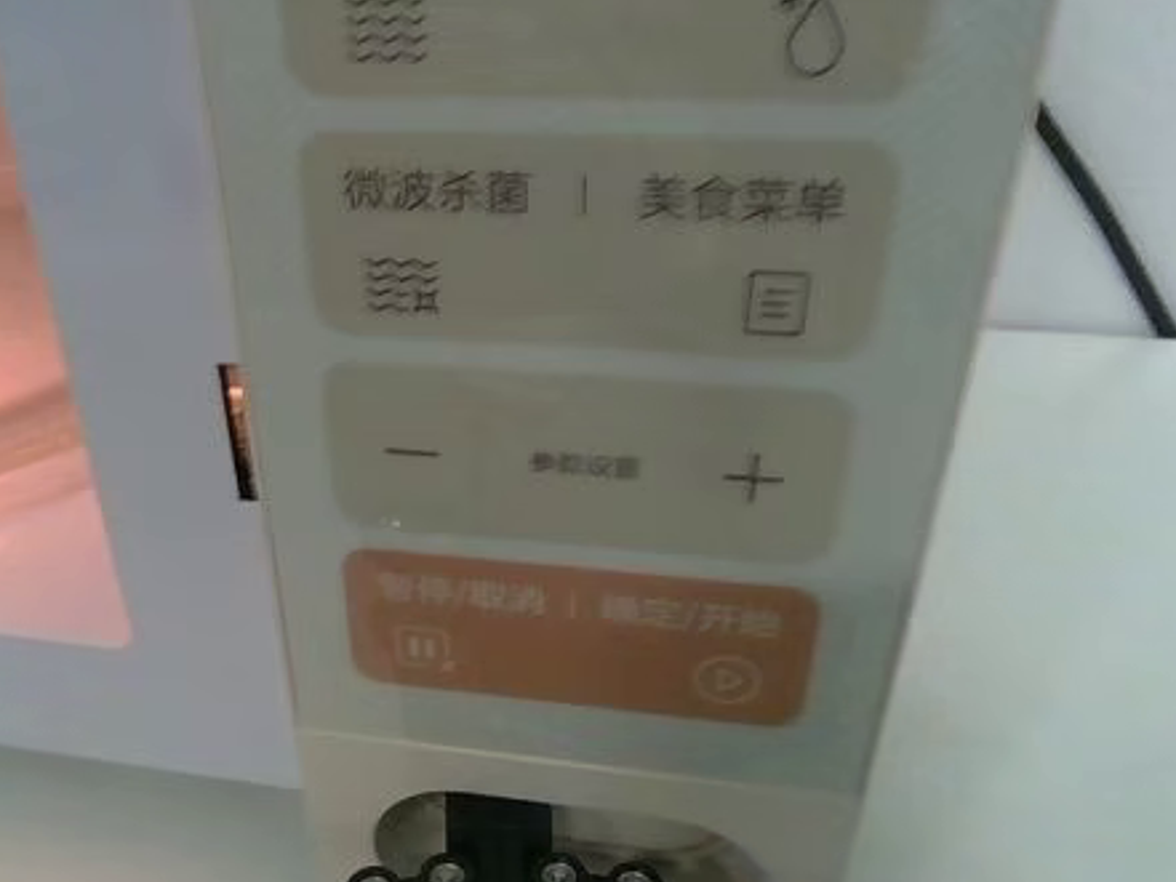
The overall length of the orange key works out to 5.9 centimeters.
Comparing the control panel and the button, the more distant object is the button.
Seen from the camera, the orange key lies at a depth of 13.5 centimeters.
